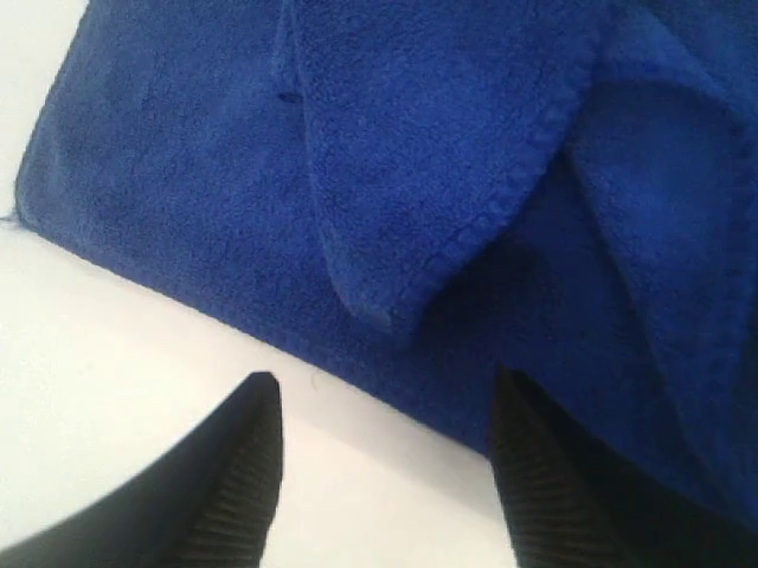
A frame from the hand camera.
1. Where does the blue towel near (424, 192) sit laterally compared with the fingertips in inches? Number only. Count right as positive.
+0.4
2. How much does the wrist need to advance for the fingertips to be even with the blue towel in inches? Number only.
1.3
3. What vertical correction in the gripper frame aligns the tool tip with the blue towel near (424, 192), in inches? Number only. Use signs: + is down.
-1.5
